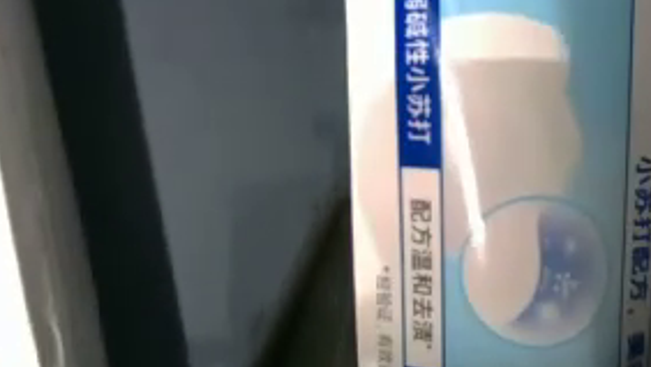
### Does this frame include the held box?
Yes

